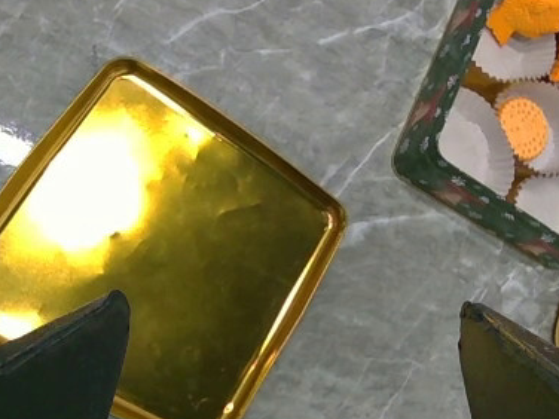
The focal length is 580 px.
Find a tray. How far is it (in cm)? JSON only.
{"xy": [146, 198], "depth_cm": 34.3}
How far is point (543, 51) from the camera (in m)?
0.438
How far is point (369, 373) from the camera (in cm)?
39.1
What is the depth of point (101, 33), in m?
0.341
